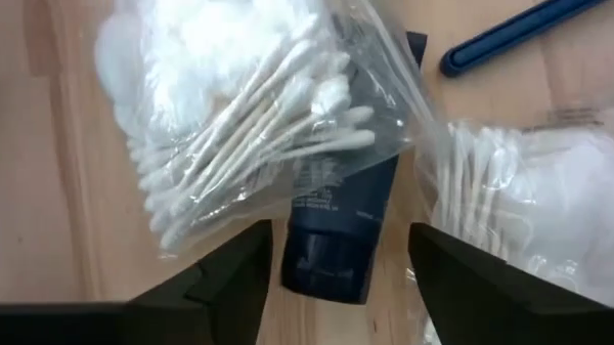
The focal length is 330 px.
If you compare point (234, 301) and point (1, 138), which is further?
point (1, 138)

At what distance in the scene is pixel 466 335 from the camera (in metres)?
0.074

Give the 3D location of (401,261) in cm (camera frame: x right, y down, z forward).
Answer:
(3.5, 3.3, 12.3)

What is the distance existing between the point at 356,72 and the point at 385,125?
18mm

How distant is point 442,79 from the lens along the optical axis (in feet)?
0.421

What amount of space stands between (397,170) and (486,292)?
6.5 centimetres

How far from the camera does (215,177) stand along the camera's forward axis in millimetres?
96

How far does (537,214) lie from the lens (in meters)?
0.094

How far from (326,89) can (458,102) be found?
0.211 feet

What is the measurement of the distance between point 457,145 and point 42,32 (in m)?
0.152

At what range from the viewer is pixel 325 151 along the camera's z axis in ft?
0.311

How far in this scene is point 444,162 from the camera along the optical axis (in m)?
0.102

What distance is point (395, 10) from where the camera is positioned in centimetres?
12.9

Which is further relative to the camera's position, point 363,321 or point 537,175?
point 363,321

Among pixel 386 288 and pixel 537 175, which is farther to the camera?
pixel 386 288

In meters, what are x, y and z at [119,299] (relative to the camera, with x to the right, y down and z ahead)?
(-0.067, 0.045, 0.118)

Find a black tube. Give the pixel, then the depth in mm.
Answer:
(335, 231), 94 mm

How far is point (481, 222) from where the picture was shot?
0.098 meters
